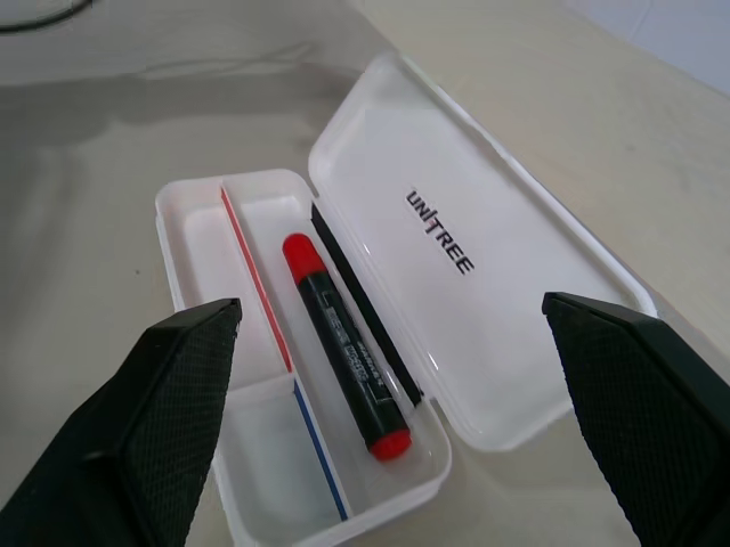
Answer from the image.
The breadth of the red marker is about 1.7 centimeters.
Relative to the camera, the red marker sits at a depth of 19.9 centimeters.
